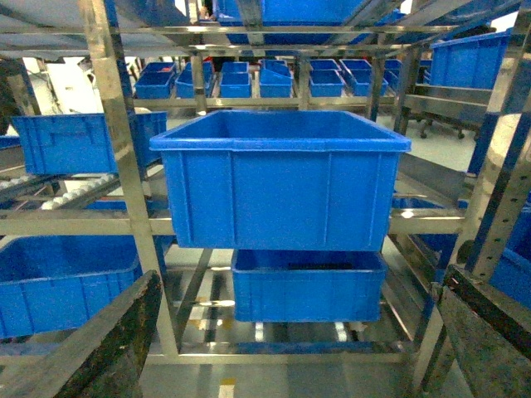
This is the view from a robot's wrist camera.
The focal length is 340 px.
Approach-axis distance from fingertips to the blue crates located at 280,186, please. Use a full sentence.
The axial distance from the jaws to the blue crates located at 280,186 is 340 mm.

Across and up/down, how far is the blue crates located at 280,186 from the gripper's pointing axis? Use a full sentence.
The alignment correction needed for the blue crates located at 280,186 in the tool frame is 5 mm right and 142 mm down.

